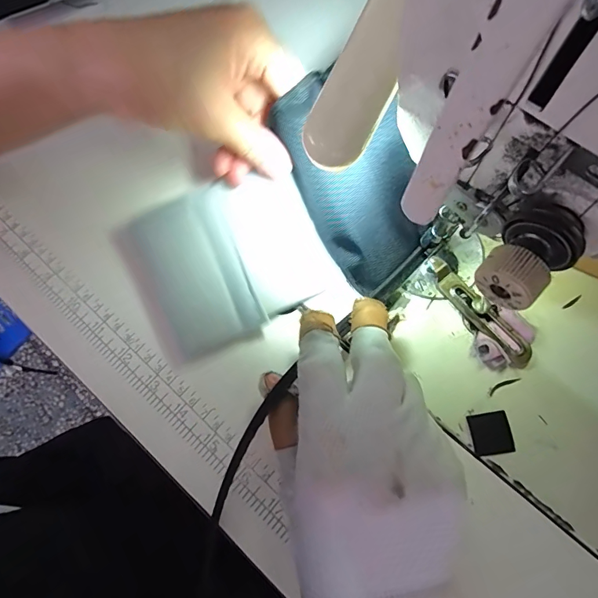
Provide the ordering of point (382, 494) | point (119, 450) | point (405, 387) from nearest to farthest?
point (382, 494) < point (405, 387) < point (119, 450)

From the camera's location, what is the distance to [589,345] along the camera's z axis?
244mm

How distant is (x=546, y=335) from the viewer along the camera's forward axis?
0.247 meters

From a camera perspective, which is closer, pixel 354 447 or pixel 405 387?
pixel 354 447

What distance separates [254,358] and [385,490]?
4.55 inches

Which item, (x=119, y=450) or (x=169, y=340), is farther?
(x=119, y=450)

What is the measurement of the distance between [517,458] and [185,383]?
192mm

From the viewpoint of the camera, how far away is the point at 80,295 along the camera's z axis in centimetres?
26.7

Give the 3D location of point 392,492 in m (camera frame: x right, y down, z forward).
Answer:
(0.035, 0.074, 0.157)

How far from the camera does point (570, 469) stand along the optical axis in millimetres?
222

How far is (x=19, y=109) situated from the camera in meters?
0.214

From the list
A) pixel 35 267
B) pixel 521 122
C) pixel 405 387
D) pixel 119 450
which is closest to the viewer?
pixel 521 122

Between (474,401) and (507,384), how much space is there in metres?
0.022

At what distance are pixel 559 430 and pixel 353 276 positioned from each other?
5.65 inches

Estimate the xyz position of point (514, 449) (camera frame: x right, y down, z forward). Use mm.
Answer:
(119, 83, 227)

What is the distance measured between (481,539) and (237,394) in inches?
5.96

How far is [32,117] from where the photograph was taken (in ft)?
0.721

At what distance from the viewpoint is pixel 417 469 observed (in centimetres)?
16.5

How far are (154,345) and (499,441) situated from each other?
0.209 meters

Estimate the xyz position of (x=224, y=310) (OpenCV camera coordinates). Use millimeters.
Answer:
(-45, 7, 251)

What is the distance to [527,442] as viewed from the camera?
0.746ft

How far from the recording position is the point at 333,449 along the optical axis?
6.47 inches

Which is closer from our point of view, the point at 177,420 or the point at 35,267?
the point at 177,420
